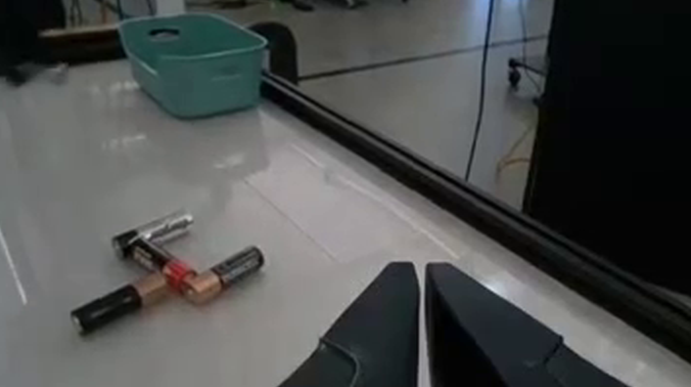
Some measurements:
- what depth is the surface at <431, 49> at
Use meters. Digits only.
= 3.700
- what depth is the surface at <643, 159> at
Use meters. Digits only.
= 1.565
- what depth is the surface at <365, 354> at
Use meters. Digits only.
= 0.071
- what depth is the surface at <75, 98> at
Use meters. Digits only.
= 0.607
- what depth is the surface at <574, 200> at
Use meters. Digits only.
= 1.700
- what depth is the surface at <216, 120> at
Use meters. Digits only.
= 0.567
